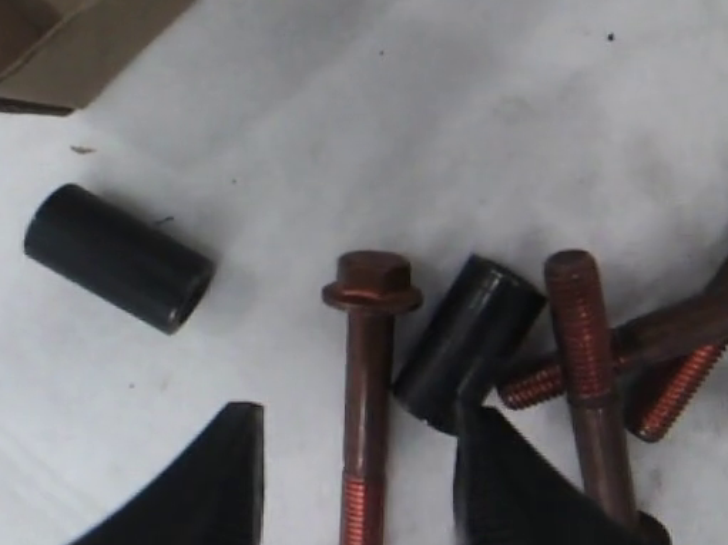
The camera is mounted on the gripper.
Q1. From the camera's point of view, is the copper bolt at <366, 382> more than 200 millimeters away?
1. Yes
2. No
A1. 2.

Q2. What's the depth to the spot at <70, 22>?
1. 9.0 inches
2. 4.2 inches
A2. 2.

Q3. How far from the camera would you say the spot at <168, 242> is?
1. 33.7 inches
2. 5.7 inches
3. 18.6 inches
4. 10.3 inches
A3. 2.

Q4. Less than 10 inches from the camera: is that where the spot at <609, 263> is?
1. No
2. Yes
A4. 2.

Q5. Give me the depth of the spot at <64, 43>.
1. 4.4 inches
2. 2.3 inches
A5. 1.

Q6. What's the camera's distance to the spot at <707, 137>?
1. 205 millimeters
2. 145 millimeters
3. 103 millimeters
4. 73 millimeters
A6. 2.

